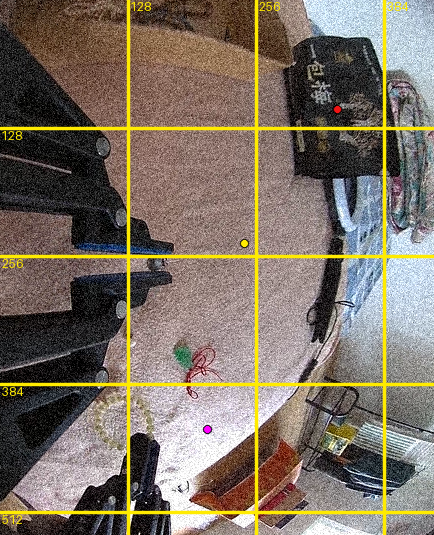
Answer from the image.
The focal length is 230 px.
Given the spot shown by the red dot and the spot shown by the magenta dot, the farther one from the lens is the spot shown by the magenta dot.
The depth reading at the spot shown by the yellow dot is twenty-five centimetres.
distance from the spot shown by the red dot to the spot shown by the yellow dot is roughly twenty-three centimetres
